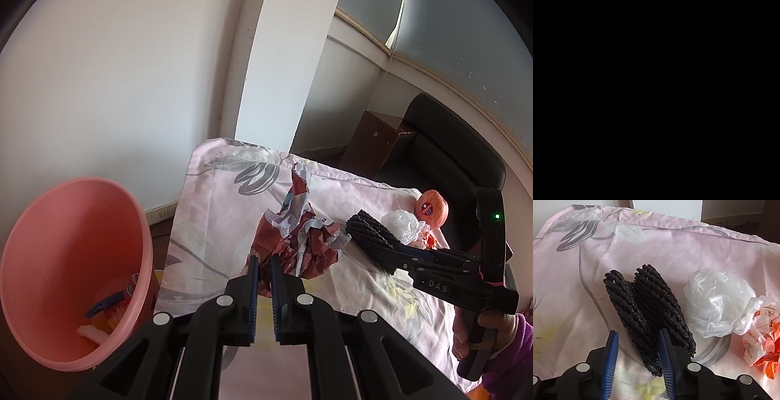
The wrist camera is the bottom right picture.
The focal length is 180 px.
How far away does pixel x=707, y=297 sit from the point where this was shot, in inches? about 4.8 inches
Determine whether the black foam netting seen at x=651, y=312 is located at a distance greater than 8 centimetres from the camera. yes
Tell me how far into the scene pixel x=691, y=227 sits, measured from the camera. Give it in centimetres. about 22.6 centimetres
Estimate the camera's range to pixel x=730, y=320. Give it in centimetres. about 12.1 centimetres
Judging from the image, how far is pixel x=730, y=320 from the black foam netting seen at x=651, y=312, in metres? about 0.061 metres
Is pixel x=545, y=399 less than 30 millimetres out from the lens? no
